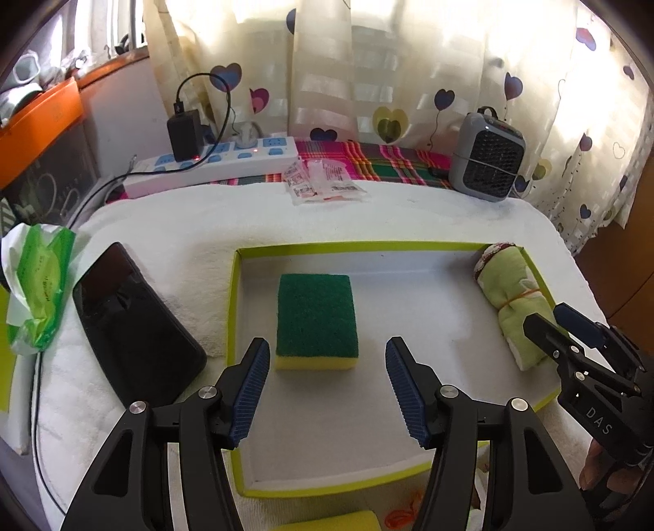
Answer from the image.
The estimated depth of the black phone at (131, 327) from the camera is 14.1 centimeters.
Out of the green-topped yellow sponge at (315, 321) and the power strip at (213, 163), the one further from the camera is the power strip.
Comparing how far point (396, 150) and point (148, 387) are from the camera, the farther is point (396, 150).
